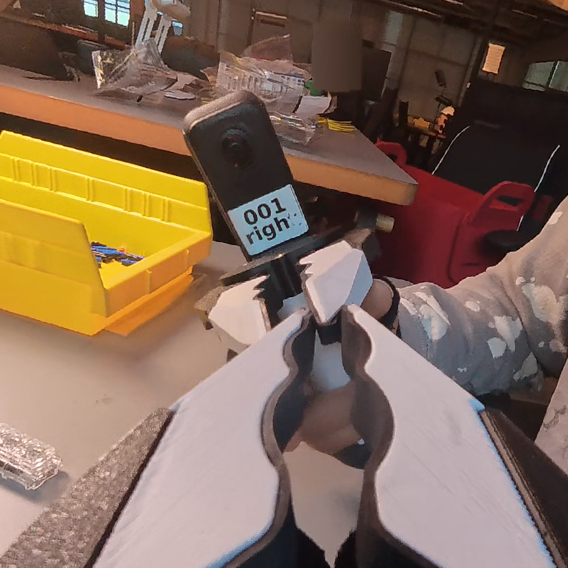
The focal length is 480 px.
Can you tell me which is farther away, the spot at column 302, row 257 or the spot at column 567, row 329? Reply in plain English. Answer: The spot at column 567, row 329 is the farther one.
Distance of the spot at column 378, row 316 from the lens? Reply in plain English. Answer: 238 millimeters, roughly.
Of the two, the spot at column 200, row 556 and the spot at column 31, row 76, which is closest to the camera? Reply in plain English. Answer: The spot at column 200, row 556 is nearer.
How far does the spot at column 15, row 491 lie from the point of view of this shot? Reply in plain English. Answer: It's about 267 millimeters away.
What is the distance between the camera and the spot at column 149, row 266? Reply in plain English. Answer: Roughly 459 millimeters.
Report the point-to-point distance between the spot at column 302, row 257 and the spot at column 200, row 556. Reply in plain English. Answer: It comes to 192 millimeters.
